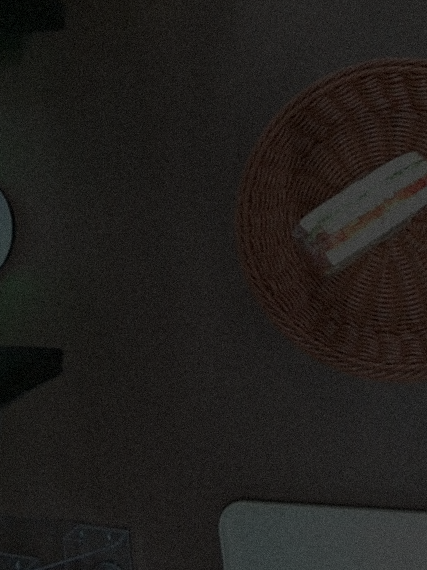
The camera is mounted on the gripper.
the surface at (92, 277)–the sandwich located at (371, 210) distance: 378 mm
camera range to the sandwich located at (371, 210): 447 mm
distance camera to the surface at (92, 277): 687 mm
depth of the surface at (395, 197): 456 mm
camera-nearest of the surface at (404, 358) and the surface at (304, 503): The surface at (404, 358)
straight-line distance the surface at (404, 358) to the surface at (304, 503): 207 mm
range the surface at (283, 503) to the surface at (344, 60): 476 mm
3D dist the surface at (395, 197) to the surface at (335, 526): 351 mm
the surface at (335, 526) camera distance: 583 mm
